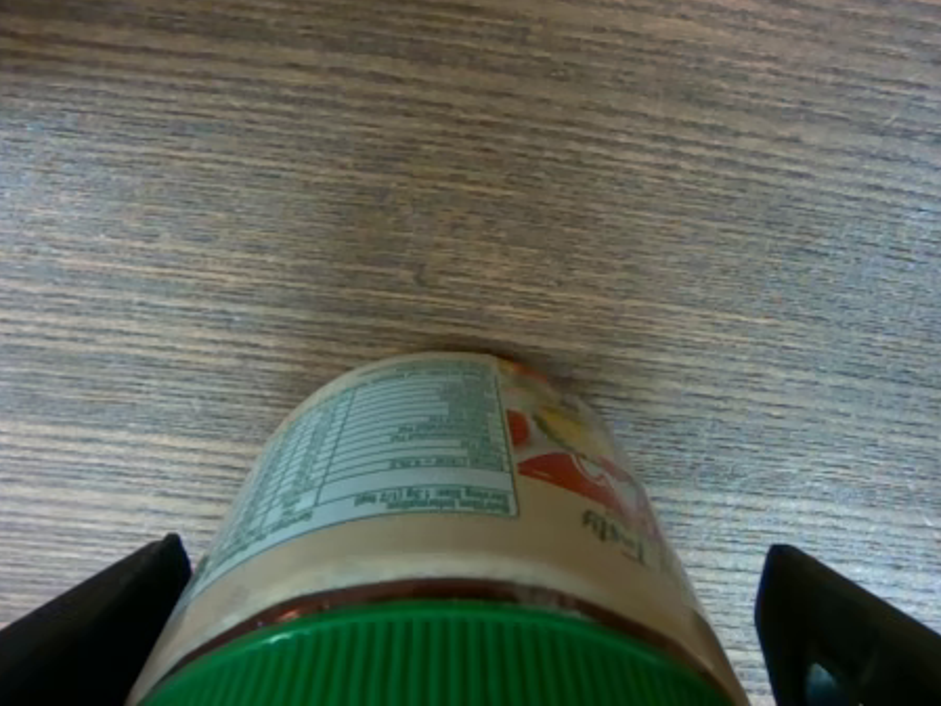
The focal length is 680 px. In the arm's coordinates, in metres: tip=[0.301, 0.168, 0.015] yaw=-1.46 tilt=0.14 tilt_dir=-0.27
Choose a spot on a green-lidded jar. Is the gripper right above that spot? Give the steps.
Green-lidded jar: pixel (441, 568)
Where the gripper would land: (465, 477)
Offset right in the image ≈ -0.005 m
Offset up in the image ≈ 0.023 m, ignoring height (the point only appears below the landing spot because of the viewpoint)
Image right, in the arm's axes = (cos(yaw), sin(yaw)) = (cos(-1.46), sin(-1.46)) = (0.111, -0.994)
Image up, in the arm's axes = (-sin(yaw), cos(yaw)) = (0.994, 0.111)
Move = offset right * image right + offset up * image up = -0.005 * (0.111, -0.994) + 0.023 * (0.994, 0.111) = (0.022, 0.008) m
New position = tip + move = (0.301, 0.168) + (0.022, 0.008) = (0.323, 0.176) m
Length of the move = sqrt(0.022^2 + 0.008^2) = 0.023 m
Lined up (within 0.02 m)? 0.023 >= 0.02, so no
